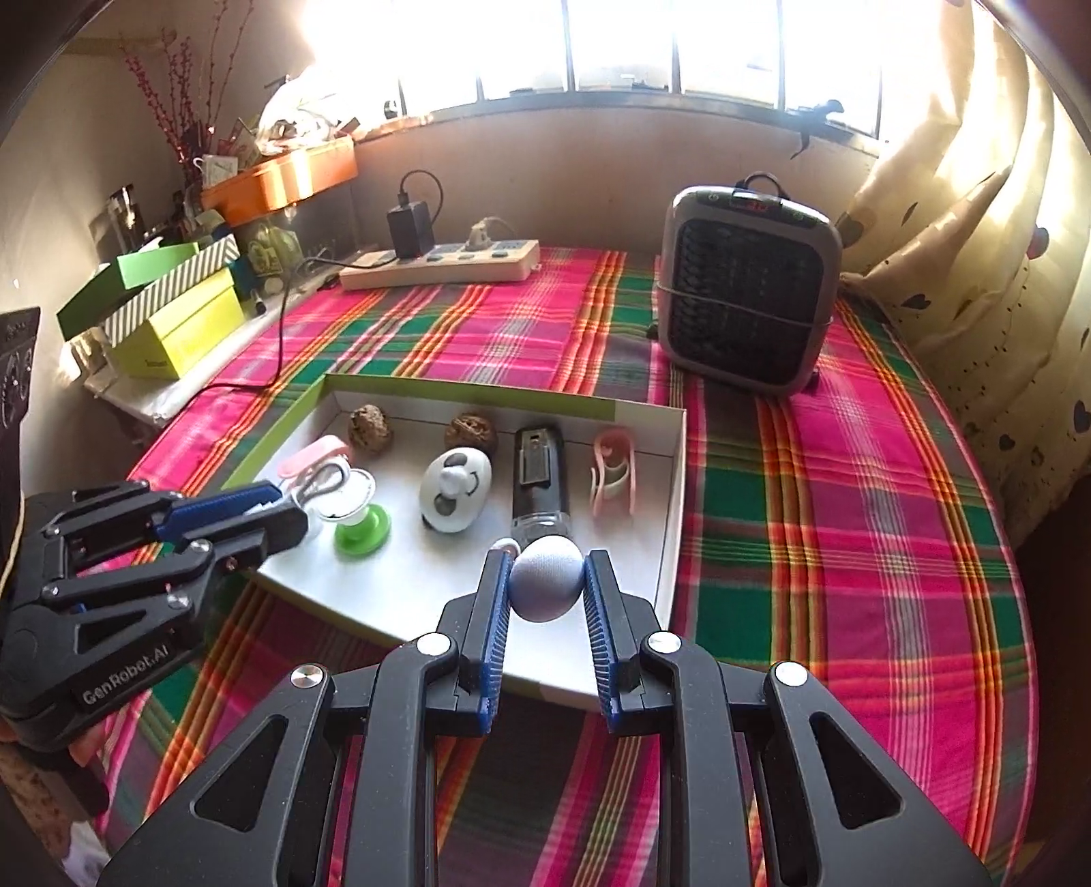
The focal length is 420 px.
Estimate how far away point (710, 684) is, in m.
0.06
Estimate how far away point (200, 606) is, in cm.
8.3
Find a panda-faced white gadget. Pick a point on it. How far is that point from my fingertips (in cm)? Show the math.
Where the fingertips would meet: at (545, 573), depth ~ 12.9 cm
Panda-faced white gadget: at (456, 490), depth ~ 20.0 cm
Ahead = object depth - fingertip depth = 20.0 - 12.9 = 7.1 cm
Right of the fingertips ~ -4.3 cm
Down from the fingertips ~ -2.0 cm
Straight-line distance = sqrt(ahead**2 + right**2 + down**2) = sqrt(7.1**2 + (-4.3)**2 + (-2.0)**2) = 8.5 cm
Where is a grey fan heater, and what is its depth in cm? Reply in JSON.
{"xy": [746, 286], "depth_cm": 21.9}
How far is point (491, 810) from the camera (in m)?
0.12
